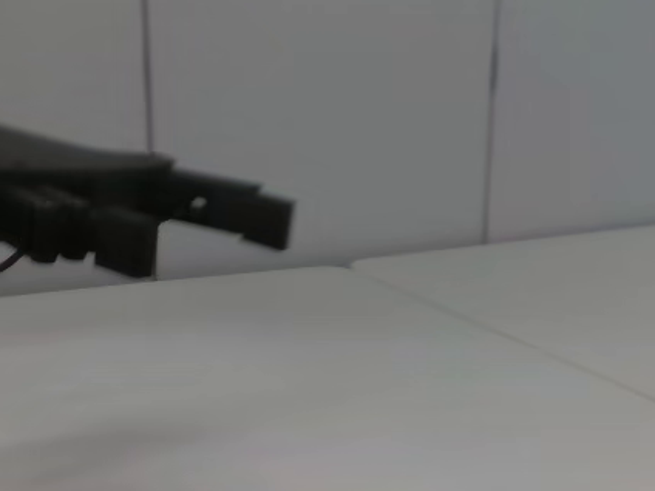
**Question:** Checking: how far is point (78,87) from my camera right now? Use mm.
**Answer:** 770

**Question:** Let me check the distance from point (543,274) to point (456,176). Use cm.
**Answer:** 13.2

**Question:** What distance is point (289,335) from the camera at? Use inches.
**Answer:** 28.3

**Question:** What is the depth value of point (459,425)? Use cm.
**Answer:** 55.7

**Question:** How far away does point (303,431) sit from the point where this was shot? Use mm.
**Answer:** 542

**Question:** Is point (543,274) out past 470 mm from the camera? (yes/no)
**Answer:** Yes.

